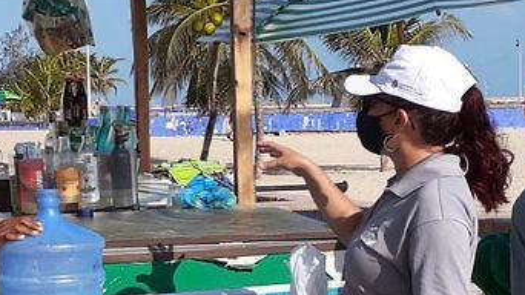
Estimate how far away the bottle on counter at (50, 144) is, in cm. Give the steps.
Endpoints: (54, 111), (48, 186)
Real size ≈ 38.1 cm
Size in the image = √((54 - 48)² + (186 - 111)²) = 75 px
Focal length ≈ 930 px
Depth = focal length · real size / size in the image = 930 · 38.1 / 75 = 472.4 cm
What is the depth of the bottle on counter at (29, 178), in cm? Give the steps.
Endpoints: (29, 142), (29, 214)
Real size ≈ 33.8 cm
Size in the image = 214 - 142 = 72 px
Depth = focal length · real size / size in the image = 930 · 33.8 / 72 = 436.6 cm
